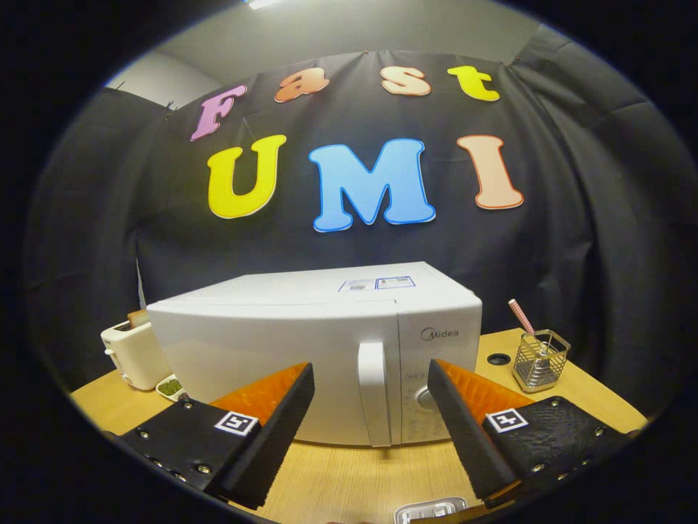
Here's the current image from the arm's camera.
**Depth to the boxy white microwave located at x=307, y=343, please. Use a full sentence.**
The depth of the boxy white microwave located at x=307, y=343 is 7.6 inches.

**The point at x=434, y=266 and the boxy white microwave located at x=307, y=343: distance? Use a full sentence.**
The distance of the point at x=434, y=266 from the boxy white microwave located at x=307, y=343 is about 19.7 inches.

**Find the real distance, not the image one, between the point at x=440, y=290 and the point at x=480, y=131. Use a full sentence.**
Between the point at x=440, y=290 and the point at x=480, y=131, the distance is 27.8 inches.

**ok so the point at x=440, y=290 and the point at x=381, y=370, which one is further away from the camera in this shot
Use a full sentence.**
Of the pair the point at x=440, y=290 and the point at x=381, y=370, the one farther out is the point at x=440, y=290.

